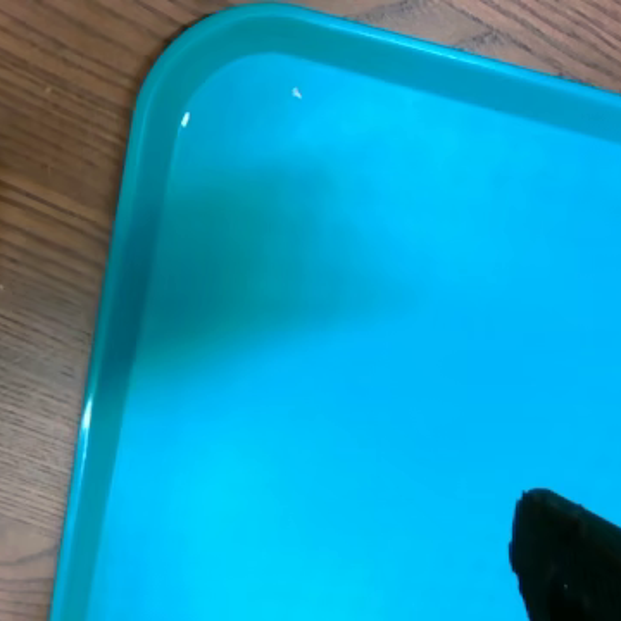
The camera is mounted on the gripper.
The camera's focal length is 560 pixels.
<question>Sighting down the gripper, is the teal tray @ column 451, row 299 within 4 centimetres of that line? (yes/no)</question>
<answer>No.</answer>
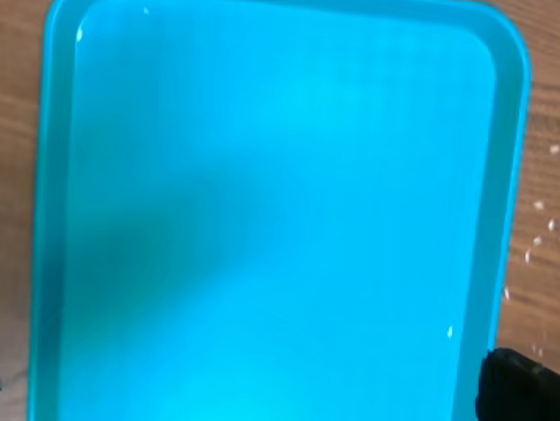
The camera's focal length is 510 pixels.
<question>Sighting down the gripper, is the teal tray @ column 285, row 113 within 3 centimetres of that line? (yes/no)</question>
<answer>No.</answer>
